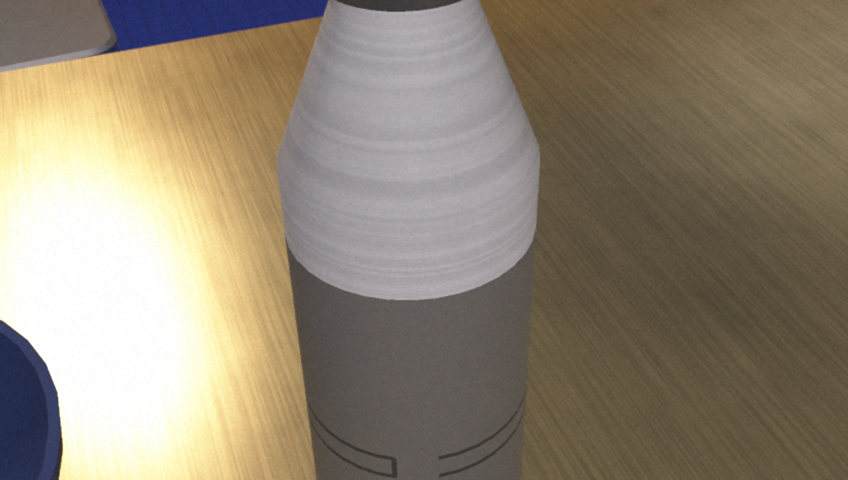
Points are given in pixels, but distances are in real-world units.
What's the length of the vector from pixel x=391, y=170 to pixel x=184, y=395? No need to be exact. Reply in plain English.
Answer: Just about 155 millimeters.
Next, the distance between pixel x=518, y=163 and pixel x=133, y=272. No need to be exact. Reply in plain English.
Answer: roughly 203 millimeters
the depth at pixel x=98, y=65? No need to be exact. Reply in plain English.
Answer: About 470 millimeters.
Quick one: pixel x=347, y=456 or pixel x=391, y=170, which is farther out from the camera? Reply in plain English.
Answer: That's pixel x=347, y=456.
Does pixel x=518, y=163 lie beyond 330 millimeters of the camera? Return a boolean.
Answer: False
